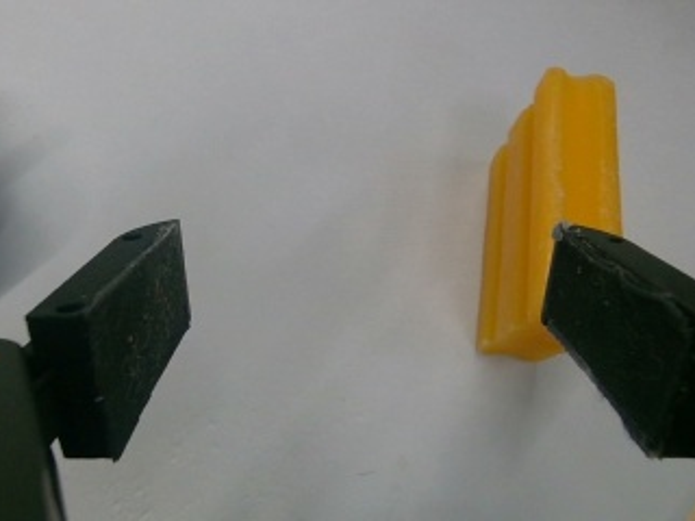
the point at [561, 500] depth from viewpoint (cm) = 19.4
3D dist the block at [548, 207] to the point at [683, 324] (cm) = 11.1
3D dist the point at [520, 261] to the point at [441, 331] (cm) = 5.3
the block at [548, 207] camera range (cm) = 17.4
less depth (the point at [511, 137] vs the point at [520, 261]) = point at [520, 261]
